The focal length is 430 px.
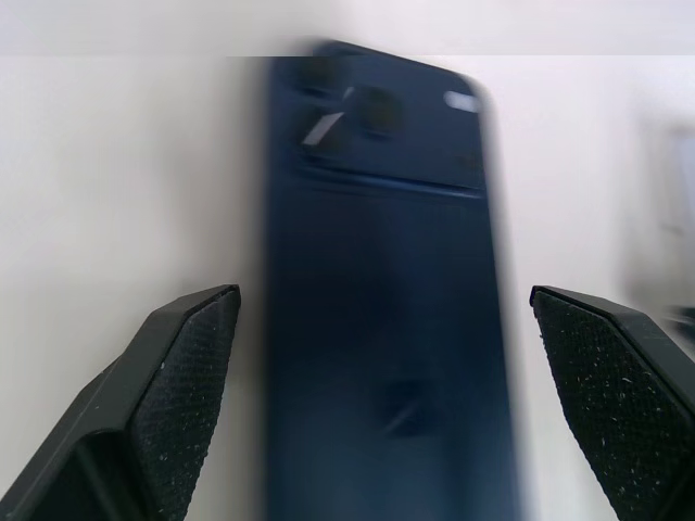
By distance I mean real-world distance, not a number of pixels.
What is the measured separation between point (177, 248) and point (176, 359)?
42 mm

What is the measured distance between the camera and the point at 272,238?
104 mm

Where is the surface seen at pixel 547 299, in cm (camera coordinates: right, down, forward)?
(4.4, 0.8, 9.5)

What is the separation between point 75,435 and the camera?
5.5cm

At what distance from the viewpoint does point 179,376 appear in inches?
2.72

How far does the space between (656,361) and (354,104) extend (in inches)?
3.59

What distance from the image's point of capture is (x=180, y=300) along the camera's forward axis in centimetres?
8.4

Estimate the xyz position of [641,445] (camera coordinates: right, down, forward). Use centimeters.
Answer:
(4.4, 2.8, 6.4)

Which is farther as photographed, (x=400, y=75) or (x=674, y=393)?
(x=400, y=75)

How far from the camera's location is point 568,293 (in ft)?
0.301

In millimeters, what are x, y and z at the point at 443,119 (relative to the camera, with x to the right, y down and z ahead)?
(29, -44, 132)

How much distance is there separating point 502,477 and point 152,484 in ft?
0.302

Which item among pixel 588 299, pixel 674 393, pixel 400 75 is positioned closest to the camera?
pixel 674 393

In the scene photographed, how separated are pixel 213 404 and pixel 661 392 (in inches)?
2.97

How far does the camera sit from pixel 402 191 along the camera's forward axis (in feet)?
0.394

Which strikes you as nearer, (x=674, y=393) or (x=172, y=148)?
(x=674, y=393)

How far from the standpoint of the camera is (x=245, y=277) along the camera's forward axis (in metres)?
0.106

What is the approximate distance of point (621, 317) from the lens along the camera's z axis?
0.074 m

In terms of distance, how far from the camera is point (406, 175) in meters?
0.122

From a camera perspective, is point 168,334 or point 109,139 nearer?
point 168,334

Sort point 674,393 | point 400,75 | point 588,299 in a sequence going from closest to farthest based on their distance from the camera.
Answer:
point 674,393, point 588,299, point 400,75

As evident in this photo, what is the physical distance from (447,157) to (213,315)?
0.084 m

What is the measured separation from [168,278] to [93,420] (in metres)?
0.049
